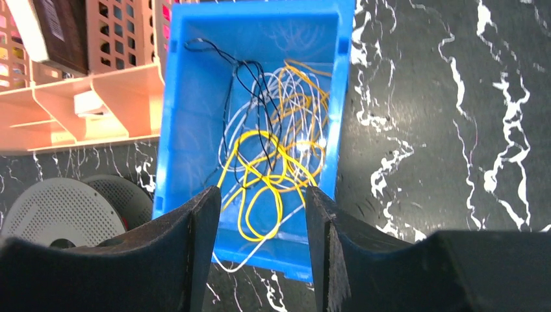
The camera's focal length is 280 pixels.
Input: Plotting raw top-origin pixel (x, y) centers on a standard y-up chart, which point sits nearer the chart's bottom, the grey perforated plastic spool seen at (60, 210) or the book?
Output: the book
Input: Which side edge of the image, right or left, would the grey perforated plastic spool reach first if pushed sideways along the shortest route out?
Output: left
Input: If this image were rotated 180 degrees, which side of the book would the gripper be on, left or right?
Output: left
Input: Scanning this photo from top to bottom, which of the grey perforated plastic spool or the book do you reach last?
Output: the grey perforated plastic spool
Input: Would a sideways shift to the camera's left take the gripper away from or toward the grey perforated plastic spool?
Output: toward
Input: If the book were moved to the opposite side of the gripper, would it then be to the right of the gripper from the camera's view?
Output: yes
